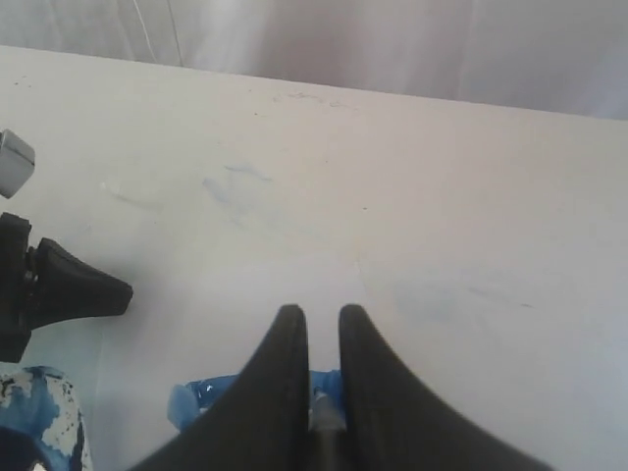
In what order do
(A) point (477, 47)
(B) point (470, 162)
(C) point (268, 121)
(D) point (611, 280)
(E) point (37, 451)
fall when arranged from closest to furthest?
(E) point (37, 451), (D) point (611, 280), (B) point (470, 162), (C) point (268, 121), (A) point (477, 47)

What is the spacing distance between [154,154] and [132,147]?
2.9 cm

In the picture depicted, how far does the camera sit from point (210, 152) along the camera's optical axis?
1.740 ft

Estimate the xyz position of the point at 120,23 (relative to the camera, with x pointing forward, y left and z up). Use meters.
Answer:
(0.728, 0.287, 0.286)

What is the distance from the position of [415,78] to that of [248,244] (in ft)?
1.201

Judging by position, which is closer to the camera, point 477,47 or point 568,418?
point 568,418

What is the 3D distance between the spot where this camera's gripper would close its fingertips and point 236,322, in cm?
28.2

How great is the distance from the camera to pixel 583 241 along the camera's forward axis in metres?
0.434

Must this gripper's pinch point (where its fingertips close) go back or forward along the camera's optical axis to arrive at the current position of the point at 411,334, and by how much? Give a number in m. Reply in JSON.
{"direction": "forward", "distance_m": 0.258}

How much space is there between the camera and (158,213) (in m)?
0.472

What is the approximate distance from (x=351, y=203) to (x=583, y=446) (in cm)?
26.4

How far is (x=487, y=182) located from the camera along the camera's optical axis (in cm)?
48.7

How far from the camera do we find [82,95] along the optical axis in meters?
0.612

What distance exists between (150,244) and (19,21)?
570mm

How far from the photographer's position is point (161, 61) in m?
0.756

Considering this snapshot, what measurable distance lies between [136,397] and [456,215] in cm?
31.3

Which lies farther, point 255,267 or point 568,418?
point 255,267

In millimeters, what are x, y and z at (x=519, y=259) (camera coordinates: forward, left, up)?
(422, -179, -39)

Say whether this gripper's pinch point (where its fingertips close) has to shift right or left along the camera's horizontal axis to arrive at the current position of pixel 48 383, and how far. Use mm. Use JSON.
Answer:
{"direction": "left", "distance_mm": 182}

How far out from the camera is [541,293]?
400 mm

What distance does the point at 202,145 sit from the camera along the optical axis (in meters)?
0.538

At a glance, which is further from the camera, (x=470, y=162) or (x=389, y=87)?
(x=389, y=87)

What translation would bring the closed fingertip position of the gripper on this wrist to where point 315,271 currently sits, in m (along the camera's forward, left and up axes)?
(0.301, -0.001, -0.016)

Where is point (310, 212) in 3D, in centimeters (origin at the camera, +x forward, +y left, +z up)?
(46.7, 0.2, 0.2)

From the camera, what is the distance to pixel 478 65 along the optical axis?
2.058ft

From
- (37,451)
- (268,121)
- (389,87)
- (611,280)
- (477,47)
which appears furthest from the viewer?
(389,87)

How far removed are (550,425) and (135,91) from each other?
0.562 meters
